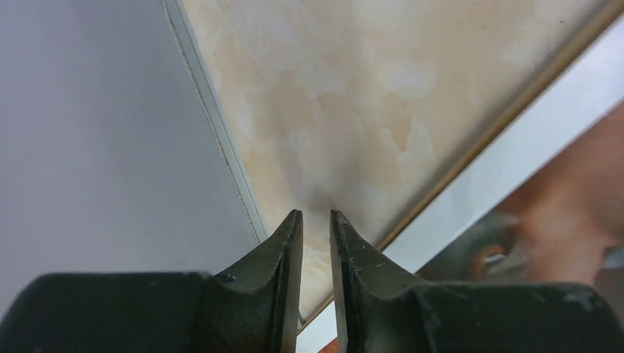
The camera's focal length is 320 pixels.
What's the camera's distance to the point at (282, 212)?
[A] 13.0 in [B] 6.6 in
[B]

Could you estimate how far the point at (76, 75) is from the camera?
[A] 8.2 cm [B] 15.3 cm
[B]

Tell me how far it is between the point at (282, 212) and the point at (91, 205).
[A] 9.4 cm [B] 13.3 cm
[A]

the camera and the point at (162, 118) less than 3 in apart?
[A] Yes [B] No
[B]

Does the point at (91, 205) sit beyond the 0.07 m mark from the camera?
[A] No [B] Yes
[B]

